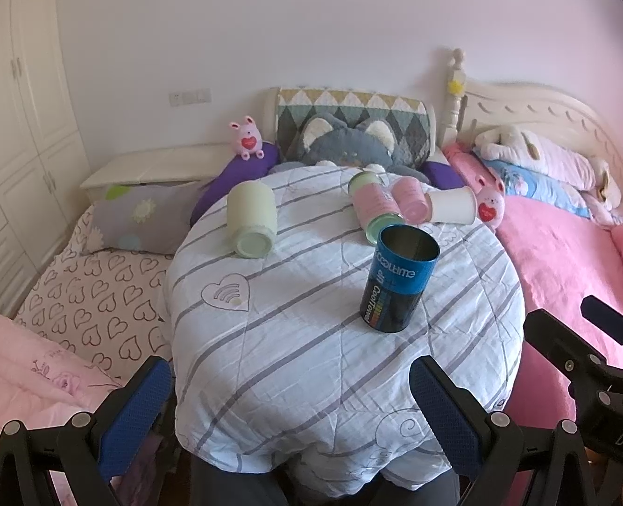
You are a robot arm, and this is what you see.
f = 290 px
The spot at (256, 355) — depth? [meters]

Around 0.293 m.

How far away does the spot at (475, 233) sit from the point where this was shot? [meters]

Around 0.482 m.

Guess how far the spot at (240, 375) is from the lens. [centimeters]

Around 27.7 cm.

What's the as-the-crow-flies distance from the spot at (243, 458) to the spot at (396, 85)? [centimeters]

Around 147.1 cm.

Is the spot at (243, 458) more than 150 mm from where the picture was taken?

Yes.

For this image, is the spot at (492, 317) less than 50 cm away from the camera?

Yes.

